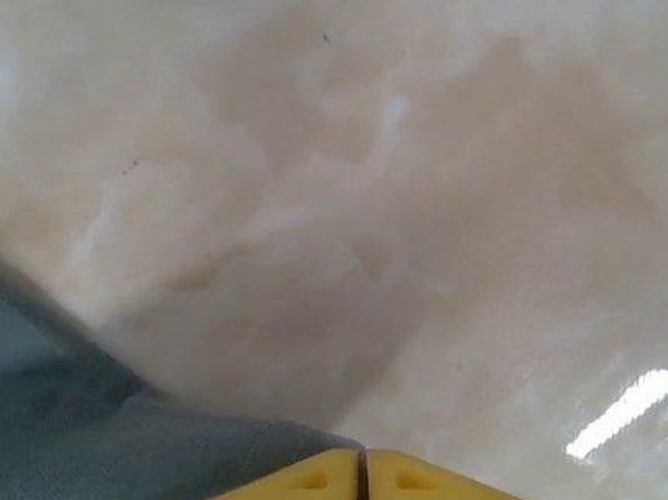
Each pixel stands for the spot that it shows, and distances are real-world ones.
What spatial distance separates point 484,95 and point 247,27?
5.3 centimetres

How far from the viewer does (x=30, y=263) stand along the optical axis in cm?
13.8

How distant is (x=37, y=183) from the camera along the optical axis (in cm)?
13.8

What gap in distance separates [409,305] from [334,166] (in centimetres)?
3.4

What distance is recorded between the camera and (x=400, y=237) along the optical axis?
0.421 feet

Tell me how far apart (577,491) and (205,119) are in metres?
0.112

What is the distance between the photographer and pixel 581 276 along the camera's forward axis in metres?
0.124

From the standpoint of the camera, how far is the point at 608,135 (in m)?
0.123

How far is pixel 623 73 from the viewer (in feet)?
0.401

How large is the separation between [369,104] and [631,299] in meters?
0.068

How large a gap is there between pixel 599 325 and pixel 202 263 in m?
0.085

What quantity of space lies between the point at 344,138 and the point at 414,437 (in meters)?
0.065

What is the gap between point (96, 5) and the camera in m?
0.136

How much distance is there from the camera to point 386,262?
12.9cm

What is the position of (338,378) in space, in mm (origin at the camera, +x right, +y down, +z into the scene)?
(1, 27, 130)

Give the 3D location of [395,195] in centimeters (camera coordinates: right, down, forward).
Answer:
(1.3, -1.1, 12.8)

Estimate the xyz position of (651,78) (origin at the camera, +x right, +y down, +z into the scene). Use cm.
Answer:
(6.5, -3.5, 12.2)

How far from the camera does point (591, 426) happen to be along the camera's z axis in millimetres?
125
